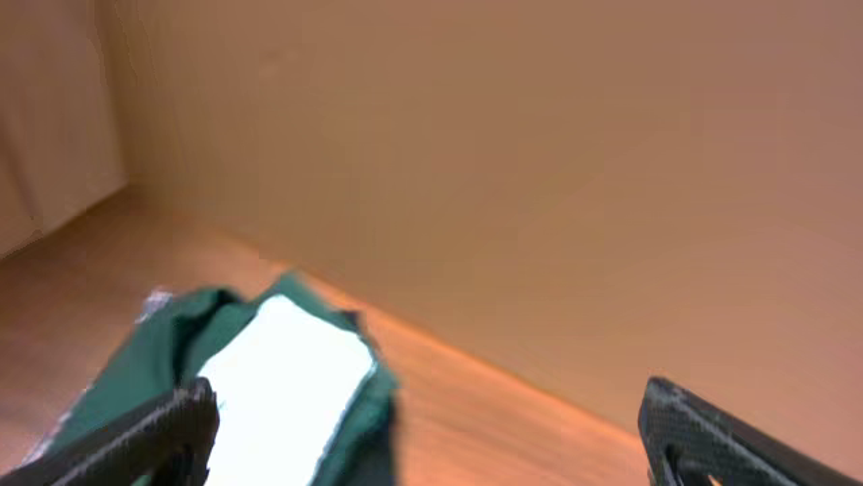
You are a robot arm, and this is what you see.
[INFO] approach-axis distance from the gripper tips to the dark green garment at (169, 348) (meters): 0.200
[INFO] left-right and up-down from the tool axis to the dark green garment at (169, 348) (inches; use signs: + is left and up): [8.2, -6.0]
